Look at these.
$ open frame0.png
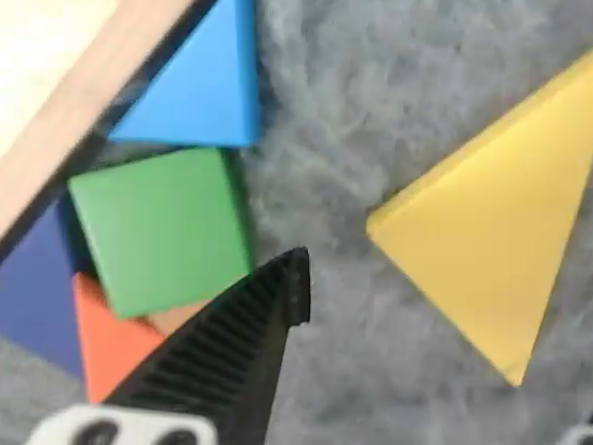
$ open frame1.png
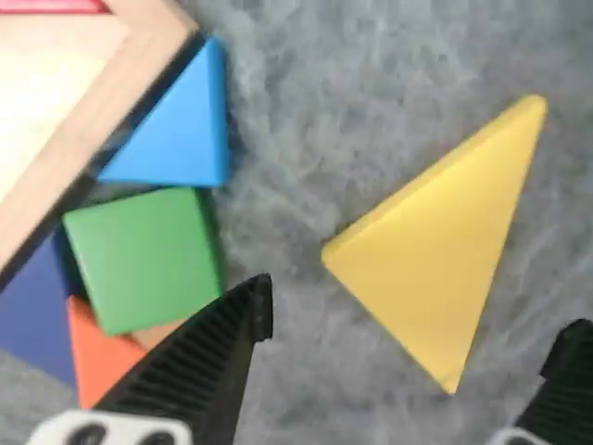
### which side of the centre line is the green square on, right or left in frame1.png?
Left.

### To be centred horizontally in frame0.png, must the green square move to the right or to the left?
Right.

